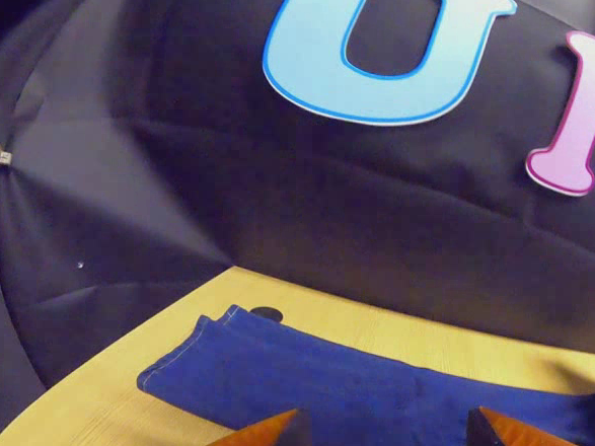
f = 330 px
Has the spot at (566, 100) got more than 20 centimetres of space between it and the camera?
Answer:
Yes.
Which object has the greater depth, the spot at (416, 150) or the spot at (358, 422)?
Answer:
spot at (416, 150)
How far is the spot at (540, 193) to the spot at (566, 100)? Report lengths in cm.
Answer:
16.6
